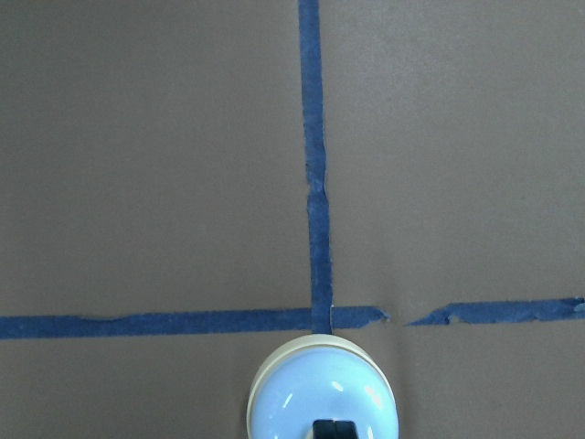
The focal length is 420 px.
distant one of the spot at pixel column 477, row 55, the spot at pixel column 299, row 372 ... the spot at pixel column 477, row 55
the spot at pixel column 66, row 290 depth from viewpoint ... 7.4 inches
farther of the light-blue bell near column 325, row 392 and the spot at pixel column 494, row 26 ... the spot at pixel column 494, row 26
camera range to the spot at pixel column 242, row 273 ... 7.6 inches
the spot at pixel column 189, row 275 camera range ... 7.5 inches
